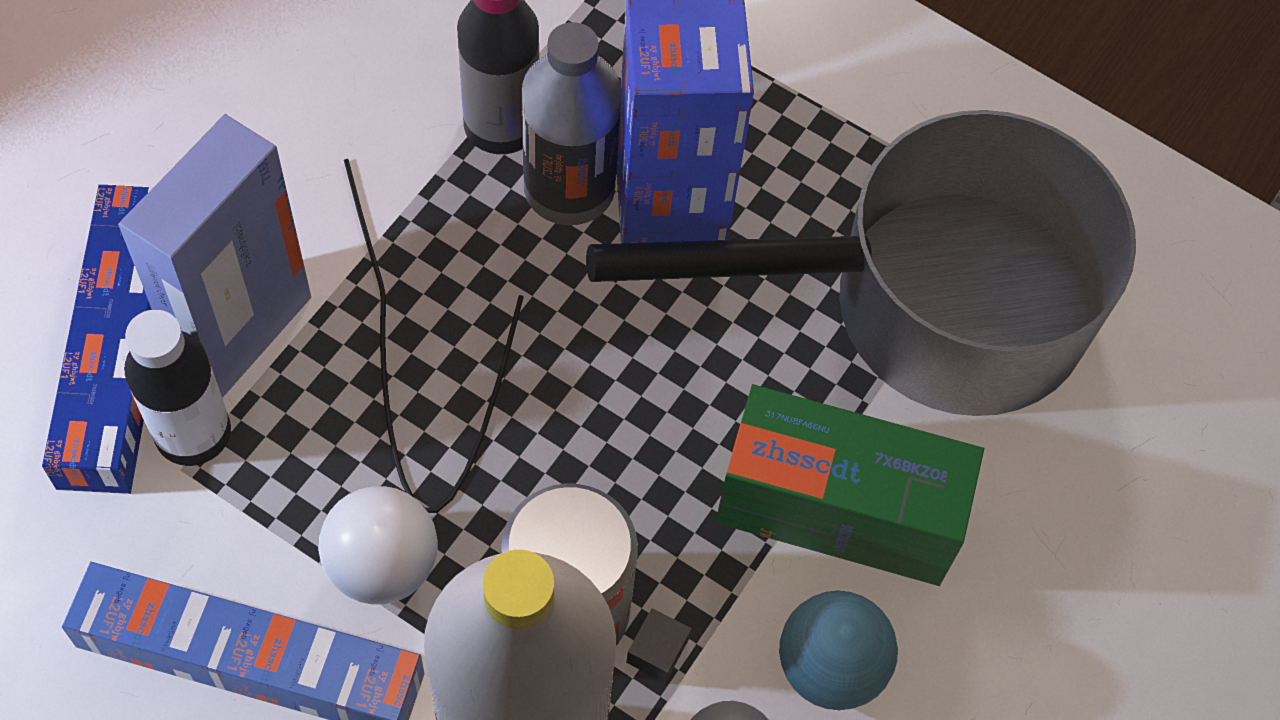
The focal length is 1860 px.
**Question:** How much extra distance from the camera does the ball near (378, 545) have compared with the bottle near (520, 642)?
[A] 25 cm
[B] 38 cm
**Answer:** [A]

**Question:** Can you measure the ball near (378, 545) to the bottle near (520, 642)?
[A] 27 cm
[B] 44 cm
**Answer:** [A]

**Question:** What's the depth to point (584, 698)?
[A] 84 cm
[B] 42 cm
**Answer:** [A]

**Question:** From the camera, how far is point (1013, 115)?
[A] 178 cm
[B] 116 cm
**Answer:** [B]

